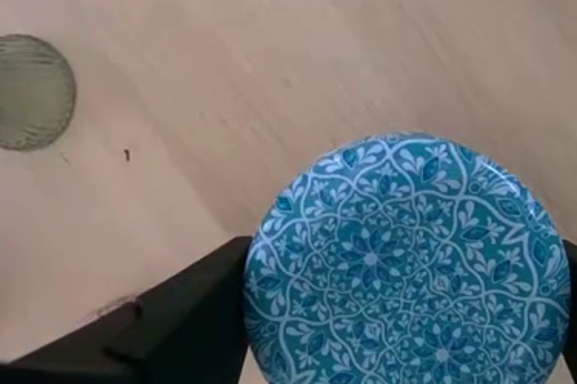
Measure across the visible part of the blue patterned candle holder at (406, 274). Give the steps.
True size ≈ 5.7 cm
Edges: (245, 294), (568, 294)
Apparent size = 568 - 245 = 323 px
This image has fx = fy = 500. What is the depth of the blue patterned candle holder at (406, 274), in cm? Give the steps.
Depth = focal length × true size / apparent size = 500 × 5.7 / 323 = 8.8 cm
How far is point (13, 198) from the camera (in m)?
0.300
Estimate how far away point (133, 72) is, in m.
0.288
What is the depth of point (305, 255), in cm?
8.8
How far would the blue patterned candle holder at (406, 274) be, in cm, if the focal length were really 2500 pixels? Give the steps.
Depth = focal length × true size / apparent size = 2500 × 5.7 / 323 = 44.1 cm
